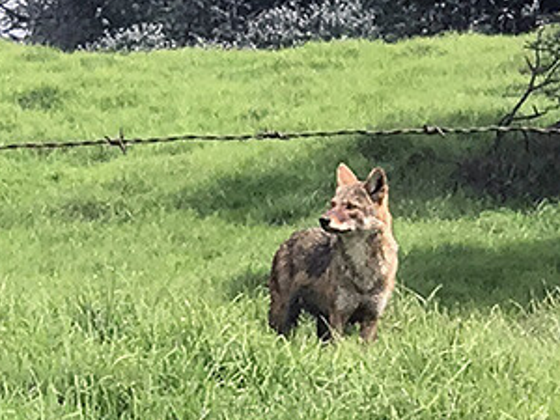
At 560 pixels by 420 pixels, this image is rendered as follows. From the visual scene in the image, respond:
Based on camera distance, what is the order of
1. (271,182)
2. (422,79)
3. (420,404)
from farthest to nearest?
(422,79), (271,182), (420,404)

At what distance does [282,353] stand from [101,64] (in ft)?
84.5

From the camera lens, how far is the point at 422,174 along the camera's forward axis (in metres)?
21.7

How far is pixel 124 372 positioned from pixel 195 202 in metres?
13.3

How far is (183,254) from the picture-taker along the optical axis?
703 inches

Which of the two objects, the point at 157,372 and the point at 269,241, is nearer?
the point at 157,372

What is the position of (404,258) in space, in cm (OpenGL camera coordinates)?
(130, -51, -1701)

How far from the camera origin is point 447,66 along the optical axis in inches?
1212

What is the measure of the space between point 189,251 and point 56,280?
474 centimetres

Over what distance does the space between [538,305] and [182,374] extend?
5.48 metres

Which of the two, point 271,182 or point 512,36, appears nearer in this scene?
point 271,182

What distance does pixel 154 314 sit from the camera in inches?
356

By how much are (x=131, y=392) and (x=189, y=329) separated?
86 cm

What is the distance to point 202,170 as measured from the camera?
23191 millimetres

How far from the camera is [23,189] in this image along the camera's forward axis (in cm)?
2309

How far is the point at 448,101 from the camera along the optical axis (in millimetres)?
27515

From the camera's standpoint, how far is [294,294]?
10212 millimetres

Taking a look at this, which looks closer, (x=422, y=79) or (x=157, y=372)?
(x=157, y=372)

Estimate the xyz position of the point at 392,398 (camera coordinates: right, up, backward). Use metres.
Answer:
(0.52, -0.87, -7.53)

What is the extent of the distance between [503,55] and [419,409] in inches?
977

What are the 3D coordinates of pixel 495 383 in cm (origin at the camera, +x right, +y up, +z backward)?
(104, -83, -780)

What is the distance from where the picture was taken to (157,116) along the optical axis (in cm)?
2785

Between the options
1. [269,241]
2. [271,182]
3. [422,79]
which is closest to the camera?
[269,241]
